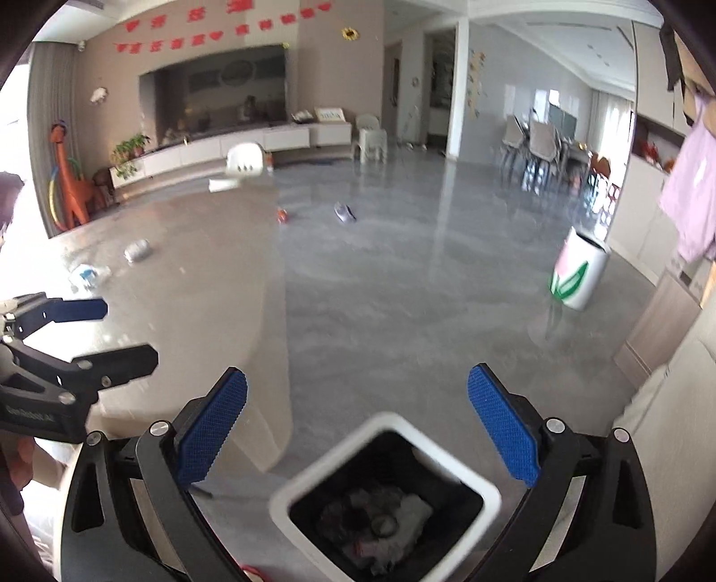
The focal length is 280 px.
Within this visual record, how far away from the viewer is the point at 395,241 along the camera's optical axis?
132.1 centimetres

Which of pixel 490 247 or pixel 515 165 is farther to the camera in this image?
pixel 515 165

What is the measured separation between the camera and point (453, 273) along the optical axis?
3.702 feet

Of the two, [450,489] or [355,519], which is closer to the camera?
[450,489]

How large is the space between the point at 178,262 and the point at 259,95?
2.773m

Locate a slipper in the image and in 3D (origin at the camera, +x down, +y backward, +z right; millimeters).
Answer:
[344,211], at (-495, -1589, -80)

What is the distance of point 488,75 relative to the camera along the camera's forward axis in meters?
2.606

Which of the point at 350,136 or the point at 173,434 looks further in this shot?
the point at 350,136

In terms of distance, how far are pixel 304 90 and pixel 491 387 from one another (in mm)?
3226

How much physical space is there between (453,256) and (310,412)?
0.964m

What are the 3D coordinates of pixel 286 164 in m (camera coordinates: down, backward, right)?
(-1.405, -2.680, -0.775)

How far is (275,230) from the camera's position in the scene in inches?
18.42

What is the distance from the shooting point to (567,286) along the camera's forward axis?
93.6cm

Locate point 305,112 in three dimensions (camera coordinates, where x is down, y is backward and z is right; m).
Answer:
(-1.889, -2.361, -0.537)

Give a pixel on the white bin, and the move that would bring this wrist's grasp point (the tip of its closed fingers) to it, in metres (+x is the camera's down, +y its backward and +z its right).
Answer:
(279,503), offset (0.196, -0.103, -0.088)

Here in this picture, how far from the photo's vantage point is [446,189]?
7.080 ft

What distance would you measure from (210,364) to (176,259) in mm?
257

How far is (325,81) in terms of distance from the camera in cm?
233.0

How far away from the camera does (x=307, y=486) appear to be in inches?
9.98
